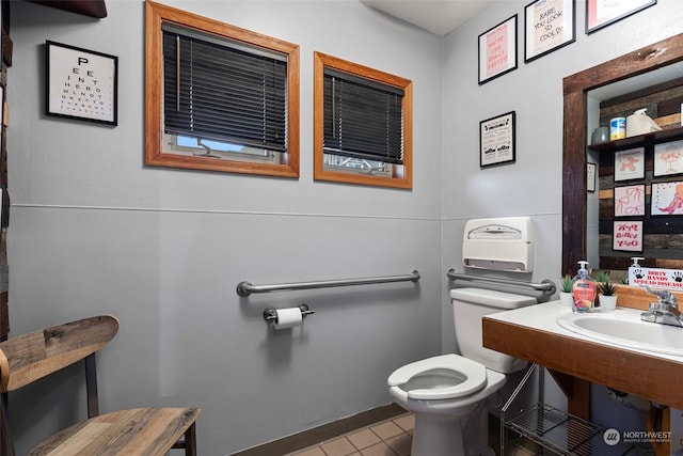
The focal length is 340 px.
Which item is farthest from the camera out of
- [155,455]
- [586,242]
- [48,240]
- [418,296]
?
[418,296]

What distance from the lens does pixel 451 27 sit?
83.9 inches

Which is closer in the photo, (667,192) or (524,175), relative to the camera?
(667,192)

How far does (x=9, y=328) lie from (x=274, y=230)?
1045 millimetres

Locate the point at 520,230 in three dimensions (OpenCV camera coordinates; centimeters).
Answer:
(91, 1, 172)

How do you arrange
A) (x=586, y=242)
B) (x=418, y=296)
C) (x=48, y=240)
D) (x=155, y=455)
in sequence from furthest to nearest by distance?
(x=418, y=296)
(x=586, y=242)
(x=48, y=240)
(x=155, y=455)

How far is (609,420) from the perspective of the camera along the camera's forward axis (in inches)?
56.4

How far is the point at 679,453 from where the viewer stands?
3.31ft

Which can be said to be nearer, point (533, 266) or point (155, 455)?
point (155, 455)

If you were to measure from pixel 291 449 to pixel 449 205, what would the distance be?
1653mm

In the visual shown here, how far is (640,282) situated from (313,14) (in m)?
1.96

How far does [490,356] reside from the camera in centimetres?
164

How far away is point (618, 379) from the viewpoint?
3.10 ft

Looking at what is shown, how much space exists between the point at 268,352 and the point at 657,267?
1.70m

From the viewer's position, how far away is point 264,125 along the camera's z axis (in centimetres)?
169

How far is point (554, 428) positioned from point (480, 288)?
2.33 feet

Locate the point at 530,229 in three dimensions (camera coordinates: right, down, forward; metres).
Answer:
(0.96, 0.01, 1.70)

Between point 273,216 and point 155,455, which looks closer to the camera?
point 155,455

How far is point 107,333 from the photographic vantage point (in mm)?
1271

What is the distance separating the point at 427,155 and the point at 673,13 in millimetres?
1199

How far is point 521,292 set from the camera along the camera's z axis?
1.76 meters

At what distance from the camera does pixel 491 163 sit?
1.91m

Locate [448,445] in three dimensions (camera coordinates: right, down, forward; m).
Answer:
(0.46, 0.94, 1.45)
